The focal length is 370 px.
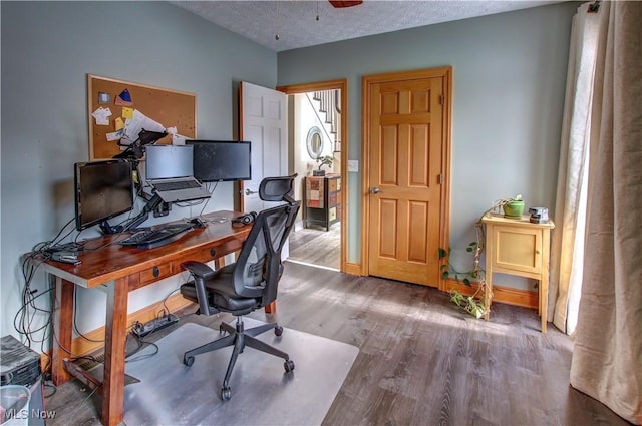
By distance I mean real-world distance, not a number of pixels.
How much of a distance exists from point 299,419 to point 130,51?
2594 mm

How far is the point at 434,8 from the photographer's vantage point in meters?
2.93

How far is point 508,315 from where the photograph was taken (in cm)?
294

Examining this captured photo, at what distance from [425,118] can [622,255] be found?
6.60 ft

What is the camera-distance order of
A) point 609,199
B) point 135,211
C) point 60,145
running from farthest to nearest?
point 135,211
point 60,145
point 609,199

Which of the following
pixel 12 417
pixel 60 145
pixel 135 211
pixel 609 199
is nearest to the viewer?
pixel 12 417

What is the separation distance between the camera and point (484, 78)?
3.12m

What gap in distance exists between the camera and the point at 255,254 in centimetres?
202

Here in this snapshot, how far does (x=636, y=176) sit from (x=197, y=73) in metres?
3.07

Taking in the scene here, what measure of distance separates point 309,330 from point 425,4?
2656mm

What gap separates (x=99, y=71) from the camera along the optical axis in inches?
94.0

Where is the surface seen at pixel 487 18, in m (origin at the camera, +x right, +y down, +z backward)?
(1.39, -1.63, -3.06)

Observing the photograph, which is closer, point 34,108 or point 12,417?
point 12,417

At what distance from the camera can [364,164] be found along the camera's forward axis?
3.70 m

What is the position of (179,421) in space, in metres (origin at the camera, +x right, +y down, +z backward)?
(-0.69, 1.02, -1.78)

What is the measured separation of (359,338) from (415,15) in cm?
265

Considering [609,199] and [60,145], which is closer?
[609,199]

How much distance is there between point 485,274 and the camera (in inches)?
125

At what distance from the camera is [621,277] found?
1720 mm

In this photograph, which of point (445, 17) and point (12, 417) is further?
point (445, 17)

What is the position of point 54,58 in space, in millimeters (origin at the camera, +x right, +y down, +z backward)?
(-1559, -904, -2143)

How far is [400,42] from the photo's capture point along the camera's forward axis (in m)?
3.43

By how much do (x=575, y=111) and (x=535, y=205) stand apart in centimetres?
79
